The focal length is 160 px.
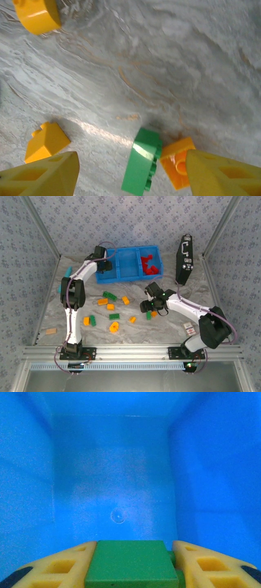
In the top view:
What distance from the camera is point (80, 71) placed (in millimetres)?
162

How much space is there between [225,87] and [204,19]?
60 millimetres

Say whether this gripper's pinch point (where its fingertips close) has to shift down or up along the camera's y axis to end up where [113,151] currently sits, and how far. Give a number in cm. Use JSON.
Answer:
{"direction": "down", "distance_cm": 2.1}

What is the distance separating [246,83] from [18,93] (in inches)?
9.17

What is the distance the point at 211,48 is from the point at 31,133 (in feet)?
0.690

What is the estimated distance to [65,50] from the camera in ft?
0.532

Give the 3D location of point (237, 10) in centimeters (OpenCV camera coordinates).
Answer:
(8.5, -7.0, 12.6)

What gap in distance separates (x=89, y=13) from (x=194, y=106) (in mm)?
132

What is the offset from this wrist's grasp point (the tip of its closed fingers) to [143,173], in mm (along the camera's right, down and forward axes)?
(9, 25, 35)

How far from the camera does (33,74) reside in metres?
0.174

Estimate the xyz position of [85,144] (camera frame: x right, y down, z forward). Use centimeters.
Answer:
(-4.9, 5.0, 17.3)

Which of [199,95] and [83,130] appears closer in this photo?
[199,95]

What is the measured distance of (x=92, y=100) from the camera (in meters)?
0.164

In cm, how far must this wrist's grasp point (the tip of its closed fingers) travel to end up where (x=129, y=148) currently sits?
7.1

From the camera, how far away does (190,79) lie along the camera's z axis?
5.54 inches

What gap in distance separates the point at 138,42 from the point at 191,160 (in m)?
0.107

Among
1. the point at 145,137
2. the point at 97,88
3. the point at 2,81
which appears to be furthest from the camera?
the point at 2,81

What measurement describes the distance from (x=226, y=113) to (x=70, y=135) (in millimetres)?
157

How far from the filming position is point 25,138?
189 millimetres

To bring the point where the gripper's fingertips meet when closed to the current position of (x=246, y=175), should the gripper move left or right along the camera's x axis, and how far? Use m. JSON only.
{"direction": "right", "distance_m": 0.047}

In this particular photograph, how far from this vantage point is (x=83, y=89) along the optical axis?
16.4 cm

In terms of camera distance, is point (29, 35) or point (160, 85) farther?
point (29, 35)

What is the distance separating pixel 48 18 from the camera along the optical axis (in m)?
0.147

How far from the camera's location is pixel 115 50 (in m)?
0.151

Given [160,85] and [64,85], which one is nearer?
[160,85]

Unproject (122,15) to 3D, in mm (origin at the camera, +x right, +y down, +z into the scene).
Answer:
(-8, -76, 145)

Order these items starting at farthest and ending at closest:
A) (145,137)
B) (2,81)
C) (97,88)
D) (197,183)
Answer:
(2,81) → (97,88) → (145,137) → (197,183)
